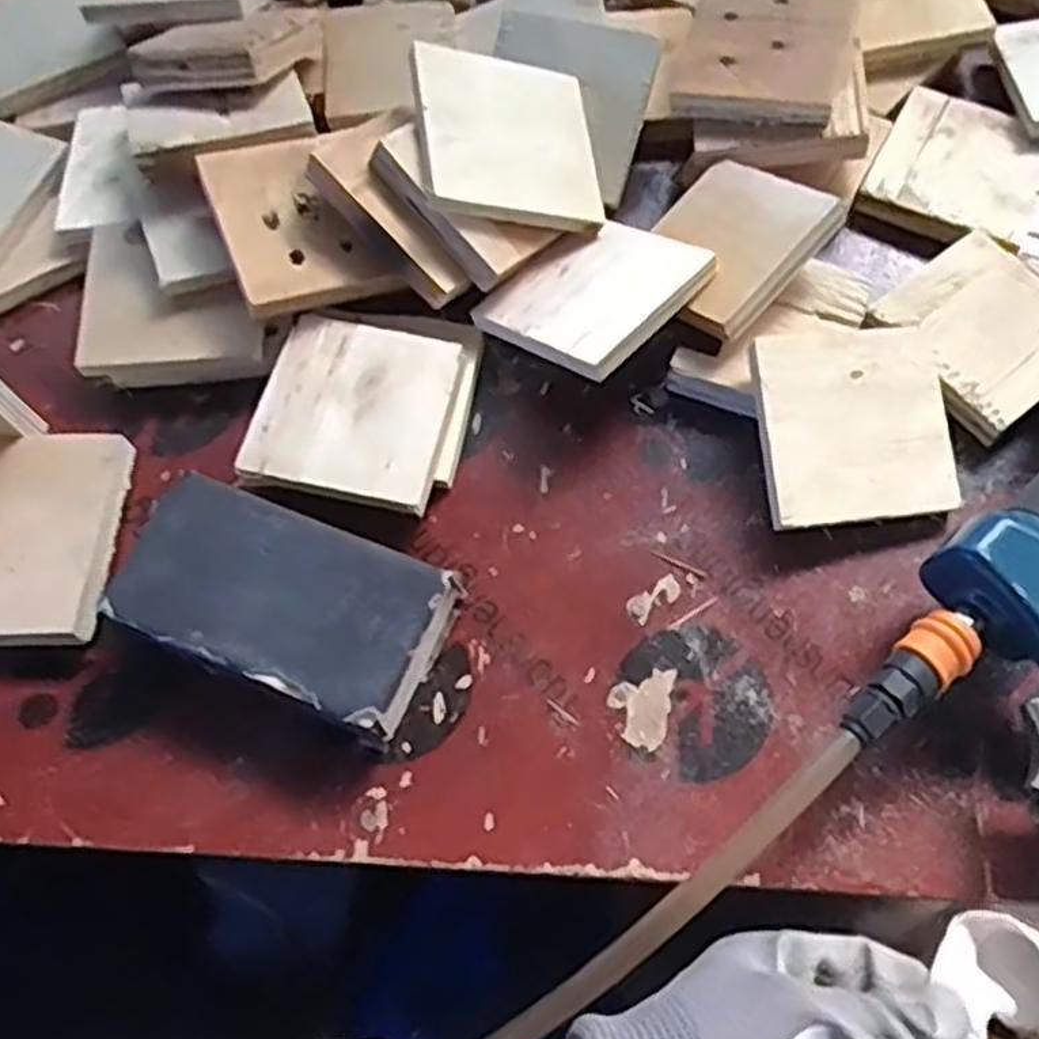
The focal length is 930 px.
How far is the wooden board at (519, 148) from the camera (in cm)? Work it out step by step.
Edges: (418, 139), (591, 139)
Real size ≈ 8.8 cm
Size in the image = 591 − 418 = 173 px
Distance from the camera = focal length × real size / size in the image = 930 × 8.8 / 173 = 47.3 cm
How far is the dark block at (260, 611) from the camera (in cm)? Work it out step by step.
Edges: (139, 532), (433, 667)
Real size ≈ 14.3 cm
Size in the image = √((433 − 139)² + (667 − 532)²) = 324 px
Distance from the camera = focal length × real size / size in the image = 930 × 14.3 / 324 = 41.0 cm
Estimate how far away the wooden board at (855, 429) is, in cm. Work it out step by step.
Edges: (832, 327), (855, 525)
Real size ≈ 9.3 cm
Size in the image = √((855 − 832)² + (525 − 327)²) = 199 px
Distance from the camera = focal length × real size / size in the image = 930 × 9.3 / 199 = 43.5 cm
